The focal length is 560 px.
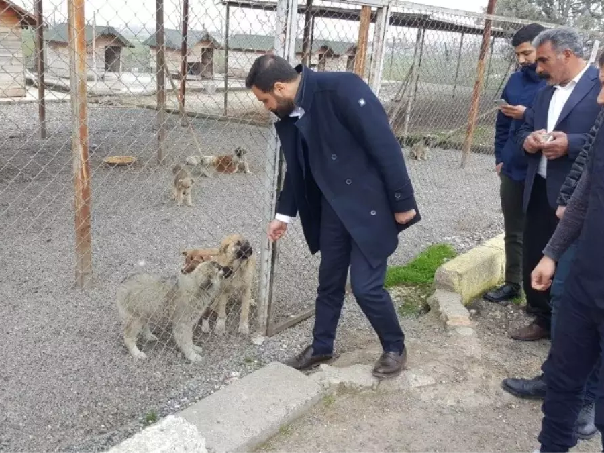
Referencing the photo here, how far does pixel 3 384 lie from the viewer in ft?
9.88

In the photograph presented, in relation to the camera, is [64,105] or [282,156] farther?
[64,105]

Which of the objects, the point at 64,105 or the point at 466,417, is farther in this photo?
the point at 64,105

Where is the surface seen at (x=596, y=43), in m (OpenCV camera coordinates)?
(3.95, -2.45, 7.68)

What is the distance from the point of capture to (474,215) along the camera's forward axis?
24.5 ft

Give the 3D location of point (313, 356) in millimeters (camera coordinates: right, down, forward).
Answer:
(66, 785, 3393)

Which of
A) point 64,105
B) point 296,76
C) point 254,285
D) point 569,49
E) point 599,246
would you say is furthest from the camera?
point 64,105

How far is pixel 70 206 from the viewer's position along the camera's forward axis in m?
6.28

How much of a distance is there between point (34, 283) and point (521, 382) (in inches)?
140

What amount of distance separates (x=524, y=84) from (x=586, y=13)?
20555mm

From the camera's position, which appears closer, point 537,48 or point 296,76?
point 296,76

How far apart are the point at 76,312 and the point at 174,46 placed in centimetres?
1086

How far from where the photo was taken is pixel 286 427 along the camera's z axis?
276cm

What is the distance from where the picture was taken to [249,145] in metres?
11.1

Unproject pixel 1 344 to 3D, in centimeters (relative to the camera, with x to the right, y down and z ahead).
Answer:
(-187, 74, 340)

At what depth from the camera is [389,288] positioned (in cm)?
495

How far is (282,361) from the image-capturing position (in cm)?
354

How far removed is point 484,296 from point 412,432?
6.96ft

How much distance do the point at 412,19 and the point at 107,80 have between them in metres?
11.5

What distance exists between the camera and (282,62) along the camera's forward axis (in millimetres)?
2612

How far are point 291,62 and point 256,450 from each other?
206 cm

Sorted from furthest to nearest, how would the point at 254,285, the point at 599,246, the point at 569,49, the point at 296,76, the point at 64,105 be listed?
the point at 64,105 → the point at 254,285 → the point at 569,49 → the point at 296,76 → the point at 599,246

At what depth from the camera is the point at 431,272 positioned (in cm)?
520
